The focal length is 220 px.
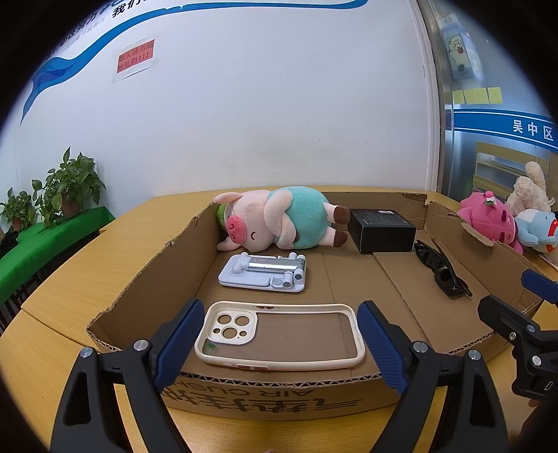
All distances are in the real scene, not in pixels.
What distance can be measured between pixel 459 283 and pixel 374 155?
72.6 cm

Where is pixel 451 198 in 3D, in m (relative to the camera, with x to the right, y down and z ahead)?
(0.830, -0.211, 0.784)

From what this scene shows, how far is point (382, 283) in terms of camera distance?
0.251 meters

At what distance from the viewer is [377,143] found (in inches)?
29.76

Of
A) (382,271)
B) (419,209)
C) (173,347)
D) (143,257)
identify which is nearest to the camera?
(173,347)

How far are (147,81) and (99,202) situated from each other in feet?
2.179

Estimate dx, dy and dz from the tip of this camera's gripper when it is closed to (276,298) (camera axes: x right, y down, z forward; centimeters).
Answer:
(-0.4, 3.0, 10.6)

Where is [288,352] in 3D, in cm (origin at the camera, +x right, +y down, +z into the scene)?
(0.7, 9.6, 17.0)

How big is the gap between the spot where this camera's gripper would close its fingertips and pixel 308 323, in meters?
0.089

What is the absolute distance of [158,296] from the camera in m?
0.171

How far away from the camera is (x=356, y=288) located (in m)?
0.249

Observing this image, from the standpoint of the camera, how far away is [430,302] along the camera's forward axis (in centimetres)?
20.4

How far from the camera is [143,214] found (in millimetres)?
598

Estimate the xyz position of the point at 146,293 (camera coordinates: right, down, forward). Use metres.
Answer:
(-0.115, 0.044, 0.155)

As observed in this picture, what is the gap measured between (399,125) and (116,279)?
1.055 metres

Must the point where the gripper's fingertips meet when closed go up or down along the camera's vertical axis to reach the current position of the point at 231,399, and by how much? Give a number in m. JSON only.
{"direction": "down", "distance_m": 0.052}

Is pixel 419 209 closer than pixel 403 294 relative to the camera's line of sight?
No

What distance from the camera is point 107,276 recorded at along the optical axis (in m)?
0.277

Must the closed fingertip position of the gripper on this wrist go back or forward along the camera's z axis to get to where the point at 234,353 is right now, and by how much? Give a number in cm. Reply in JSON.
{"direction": "forward", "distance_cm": 3.8}

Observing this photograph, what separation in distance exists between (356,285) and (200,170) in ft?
2.538

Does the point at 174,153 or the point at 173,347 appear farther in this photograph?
the point at 174,153

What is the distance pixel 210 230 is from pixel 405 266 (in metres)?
0.297

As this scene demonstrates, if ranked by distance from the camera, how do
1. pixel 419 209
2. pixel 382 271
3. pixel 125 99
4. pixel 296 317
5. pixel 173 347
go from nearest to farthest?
pixel 173 347
pixel 296 317
pixel 382 271
pixel 419 209
pixel 125 99

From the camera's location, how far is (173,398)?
101 mm

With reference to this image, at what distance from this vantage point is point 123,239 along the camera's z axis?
41.8 centimetres

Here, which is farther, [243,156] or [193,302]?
[243,156]

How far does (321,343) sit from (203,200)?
0.639m
